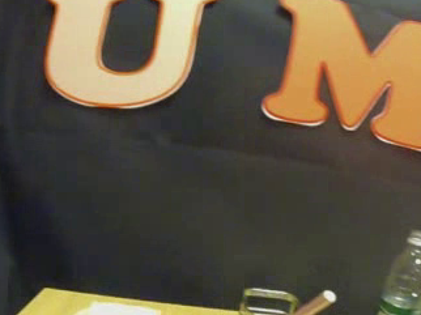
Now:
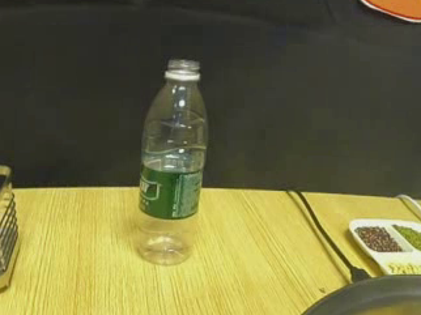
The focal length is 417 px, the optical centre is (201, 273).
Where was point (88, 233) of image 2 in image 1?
out of view
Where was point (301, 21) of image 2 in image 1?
out of view
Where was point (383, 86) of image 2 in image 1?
out of view
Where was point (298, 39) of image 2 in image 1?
out of view
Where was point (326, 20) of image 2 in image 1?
out of view
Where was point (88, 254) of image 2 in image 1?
out of view
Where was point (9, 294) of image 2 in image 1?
out of view
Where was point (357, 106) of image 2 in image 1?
out of view
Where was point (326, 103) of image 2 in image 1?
out of view
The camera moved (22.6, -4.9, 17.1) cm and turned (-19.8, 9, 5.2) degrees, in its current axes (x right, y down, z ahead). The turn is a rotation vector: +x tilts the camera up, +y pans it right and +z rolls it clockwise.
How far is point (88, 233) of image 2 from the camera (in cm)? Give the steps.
Same point in image 1: out of view, so can't triangulate
Depth ≈ 47.7 cm
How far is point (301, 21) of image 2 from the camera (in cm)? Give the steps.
Same point in image 1: out of view, so can't triangulate
Depth ≈ 52.2 cm
